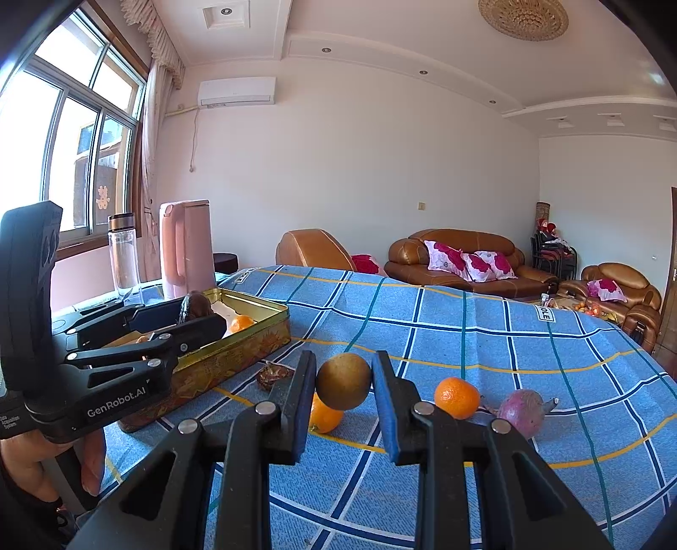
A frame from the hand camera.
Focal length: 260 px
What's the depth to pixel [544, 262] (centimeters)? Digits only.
285.8
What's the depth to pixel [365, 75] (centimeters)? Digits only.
218.1
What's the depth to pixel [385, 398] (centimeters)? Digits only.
8.5
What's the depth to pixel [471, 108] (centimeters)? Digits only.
259.1
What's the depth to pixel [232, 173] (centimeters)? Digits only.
220.6
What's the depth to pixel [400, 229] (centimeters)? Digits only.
281.5
